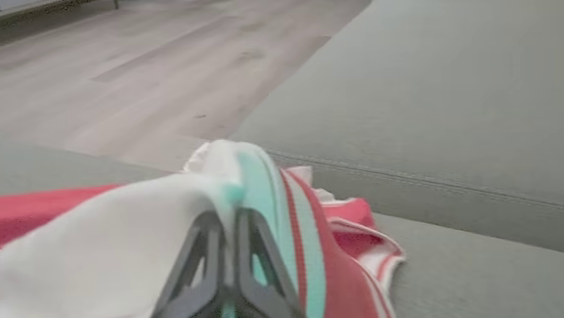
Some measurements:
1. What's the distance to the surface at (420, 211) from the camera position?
Looking through the camera, the surface at (420, 211) is about 0.494 metres away.
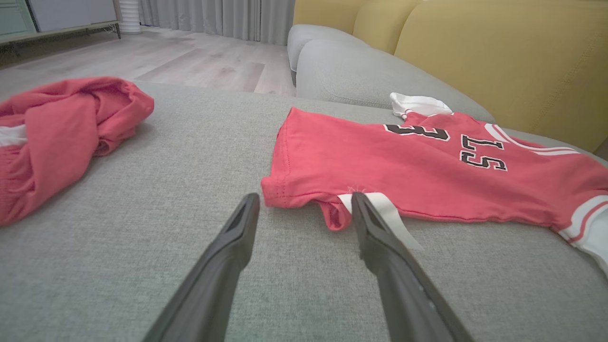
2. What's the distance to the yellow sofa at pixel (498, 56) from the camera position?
Looking through the camera, the yellow sofa at pixel (498, 56) is about 0.735 metres away.
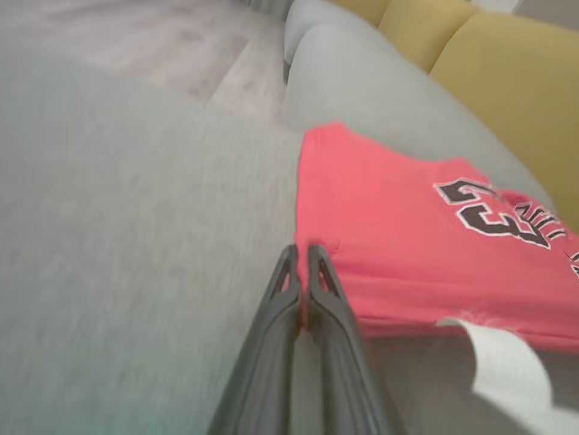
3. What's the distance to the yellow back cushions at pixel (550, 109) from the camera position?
Looking through the camera, the yellow back cushions at pixel (550, 109) is about 0.716 metres away.
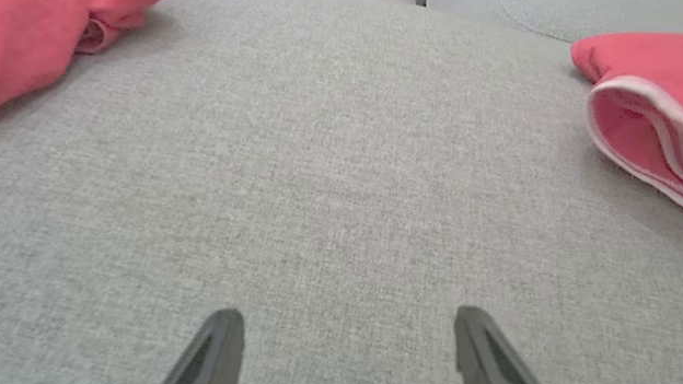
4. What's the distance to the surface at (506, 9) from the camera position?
Looking through the camera, the surface at (506, 9) is about 0.689 metres away.
